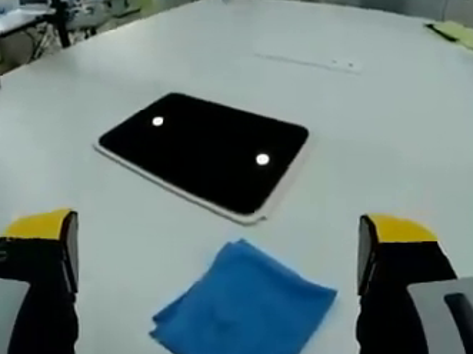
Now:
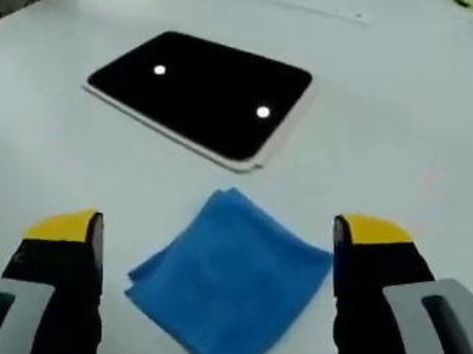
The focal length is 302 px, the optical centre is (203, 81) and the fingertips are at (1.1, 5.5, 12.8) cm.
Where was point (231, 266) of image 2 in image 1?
[244, 306]
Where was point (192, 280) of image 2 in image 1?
[209, 320]
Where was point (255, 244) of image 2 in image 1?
[264, 287]
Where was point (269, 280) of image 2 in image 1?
[279, 316]
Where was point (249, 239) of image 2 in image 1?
[259, 283]
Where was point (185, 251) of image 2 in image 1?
[201, 297]
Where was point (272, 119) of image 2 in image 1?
[273, 172]
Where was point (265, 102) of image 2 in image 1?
[264, 152]
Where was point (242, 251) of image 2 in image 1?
[253, 294]
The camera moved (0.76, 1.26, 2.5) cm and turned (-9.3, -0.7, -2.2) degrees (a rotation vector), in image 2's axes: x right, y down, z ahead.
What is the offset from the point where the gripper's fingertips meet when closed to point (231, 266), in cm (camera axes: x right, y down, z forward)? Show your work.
In image 1: (244, 306)
Lens distortion: too large to triangulate
Estimated depth ≈ 16.1 cm
Right of the camera ≈ 1.7 cm
Down from the camera ≈ 11.4 cm
From the fingertips = (right, down, depth) - fingertips = (1.7, 11.4, 16.1) - (1.1, 5.5, 12.8) = (0.6, 5.9, 3.3) cm
Would closing now pinch that exact spot? no
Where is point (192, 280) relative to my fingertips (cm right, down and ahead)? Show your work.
In image 1: (209, 320)
Lens distortion: too large to triangulate
Estimated depth ≈ 15.6 cm
Right of the camera ≈ -0.7 cm
Down from the camera ≈ 12.2 cm
From the fingertips = (right, down, depth) - fingertips = (-0.7, 12.2, 15.6) - (1.1, 5.5, 12.8) = (-1.8, 6.7, 2.8) cm
Would closing now pinch that exact spot? no
